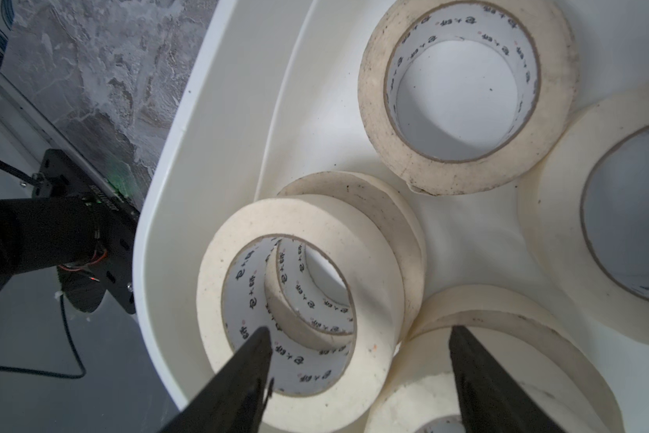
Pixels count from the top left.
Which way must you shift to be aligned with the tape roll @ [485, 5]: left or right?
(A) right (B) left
A

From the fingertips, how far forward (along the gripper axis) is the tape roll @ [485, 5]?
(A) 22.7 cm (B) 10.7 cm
B

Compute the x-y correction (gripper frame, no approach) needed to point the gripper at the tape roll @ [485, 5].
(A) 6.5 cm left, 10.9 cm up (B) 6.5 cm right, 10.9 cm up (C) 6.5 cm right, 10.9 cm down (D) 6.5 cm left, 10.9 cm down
B

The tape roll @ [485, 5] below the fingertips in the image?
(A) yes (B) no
B

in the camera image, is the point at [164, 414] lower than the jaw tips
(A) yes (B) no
A

